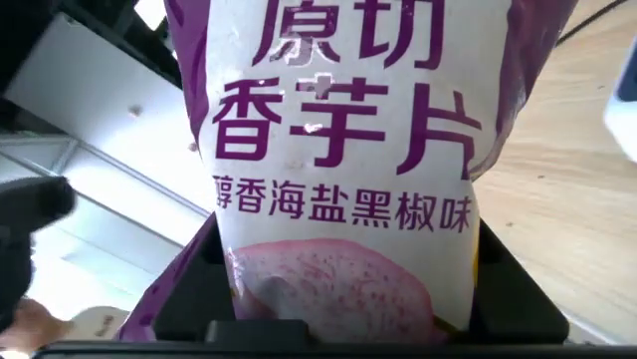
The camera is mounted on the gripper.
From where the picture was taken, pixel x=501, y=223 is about 303 millimetres away.
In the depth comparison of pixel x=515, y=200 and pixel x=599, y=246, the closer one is pixel x=599, y=246.
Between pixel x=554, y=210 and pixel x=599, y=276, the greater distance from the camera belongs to pixel x=554, y=210.
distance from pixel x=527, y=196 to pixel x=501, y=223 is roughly 33 millimetres
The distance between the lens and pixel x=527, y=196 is 294 millimetres.
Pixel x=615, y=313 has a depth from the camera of 197 millimetres.
